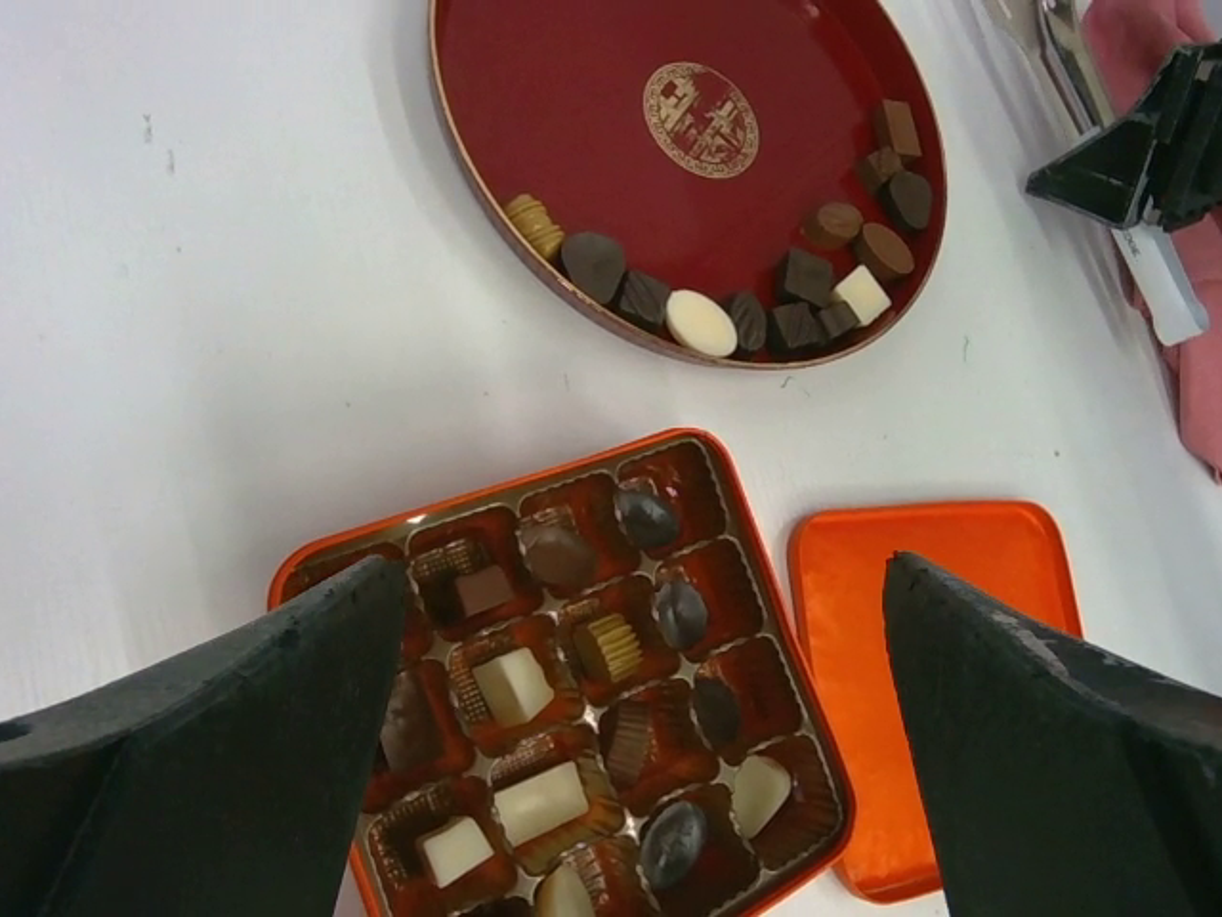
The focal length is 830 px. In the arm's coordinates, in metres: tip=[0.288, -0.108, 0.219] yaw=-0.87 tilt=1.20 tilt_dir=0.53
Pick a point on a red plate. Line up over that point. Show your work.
Red plate: pixel (695, 186)
Spot straight below the gripper: (461, 634)
Gap right in the image ~ 0.115 m
Gap up in the image ~ 0.235 m
Image right, in the arm's axes = (cos(yaw), sin(yaw)) = (cos(-0.87), sin(-0.87)) = (0.645, -0.764)
Image up, in the arm's axes = (-sin(yaw), cos(yaw)) = (0.764, 0.645)
Move = gap right * image right + gap up * image up = 0.115 * (0.645, -0.764) + 0.235 * (0.764, 0.645) = (0.254, 0.064) m
New position = tip + move = (0.288, -0.108) + (0.254, 0.064) = (0.542, -0.044) m
Distance to move = sqrt(0.254**2 + 0.064**2) = 0.262 m
Already lined up (within 0.02 m)? 0.262 >= 0.02, so no
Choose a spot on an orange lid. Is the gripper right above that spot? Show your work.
Orange lid: pixel (990, 543)
Spot straight below the gripper: (461, 634)
Gap right in the image ~ 0.301 m
Gap up in the image ~ 0.059 m
Image right, in the arm's axes = (cos(yaw), sin(yaw)) = (cos(-0.87), sin(-0.87)) = (0.645, -0.764)
Image up, in the arm's axes = (-sin(yaw), cos(yaw)) = (0.764, 0.645)
Move = gap right * image right + gap up * image up = 0.301 * (0.645, -0.764) + 0.059 * (0.764, 0.645) = (0.239, -0.192) m
New position = tip + move = (0.288, -0.108) + (0.239, -0.192) = (0.527, -0.300) m
Distance to move = sqrt(0.239**2 + (-0.192)**2) = 0.307 m
Lined up (within 0.02 m)? 0.307 >= 0.02, so no
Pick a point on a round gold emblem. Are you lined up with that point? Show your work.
Round gold emblem: pixel (695, 109)
Spot straight below the gripper: (461, 634)
Gap right in the image ~ 0.116 m
Gap up in the image ~ 0.284 m
Image right, in the arm's axes = (cos(yaw), sin(yaw)) = (cos(-0.87), sin(-0.87)) = (0.645, -0.764)
Image up, in the arm's axes = (-sin(yaw), cos(yaw)) = (0.764, 0.645)
Move = gap right * image right + gap up * image up = 0.116 * (0.645, -0.764) + 0.284 * (0.764, 0.645) = (0.292, 0.095) m
New position = tip + move = (0.288, -0.108) + (0.292, 0.095) = (0.580, -0.013) m
Distance to move = sqrt(0.292**2 + 0.095**2) = 0.307 m
Lined up (within 0.02 m)? 0.307 >= 0.02, so no
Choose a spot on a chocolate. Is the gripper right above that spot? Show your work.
Chocolate: pixel (589, 253)
Spot straight below the gripper: (461, 634)
Gap right in the image ~ 0.051 m
Gap up in the image ~ 0.174 m
Image right, in the arm's axes = (cos(yaw), sin(yaw)) = (cos(-0.87), sin(-0.87)) = (0.645, -0.764)
Image up, in the arm's axes = (-sin(yaw), cos(yaw)) = (0.764, 0.645)
Move = gap right * image right + gap up * image up = 0.051 * (0.645, -0.764) + 0.174 * (0.764, 0.645) = (0.166, 0.073) m
New position = tip + move = (0.288, -0.108) + (0.166, 0.073) = (0.454, -0.035) m
Distance to move = sqrt(0.166**2 + 0.073**2) = 0.181 m
Lined up (within 0.02 m)? 0.181 >= 0.02, so no
